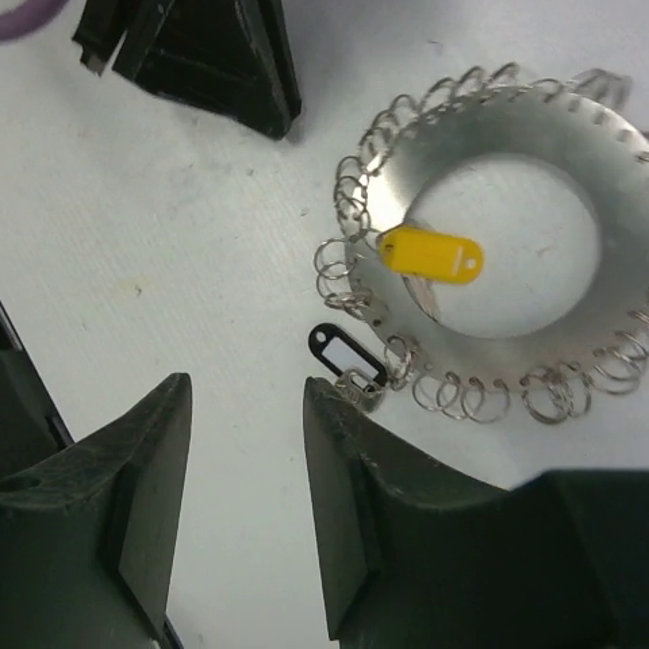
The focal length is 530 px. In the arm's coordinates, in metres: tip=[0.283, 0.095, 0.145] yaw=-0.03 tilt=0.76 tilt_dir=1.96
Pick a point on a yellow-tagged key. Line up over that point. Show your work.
Yellow-tagged key: at (431, 256)
Spot straight below the gripper: (348, 310)
Gap right in the picture ~ 0.041 m
Gap up in the picture ~ 0.030 m
Picture right, in the arm's axes = (cos(yaw), sin(yaw)) = (cos(-0.03), sin(-0.03)) = (1.000, -0.030)
Picture up, in the arm's axes = (-sin(yaw), cos(yaw)) = (0.030, 1.000)
Move = gap right * picture right + gap up * picture up = 0.041 * (1.000, -0.030) + 0.030 * (0.030, 1.000) = (0.042, 0.029) m
Goal = tip + move = (0.283, 0.095) + (0.042, 0.029) = (0.325, 0.124) m
Distance to move = sqrt(0.042**2 + 0.029**2) = 0.051 m
Lined up to begin with (within 0.02 m)? 0.051 >= 0.02, so no
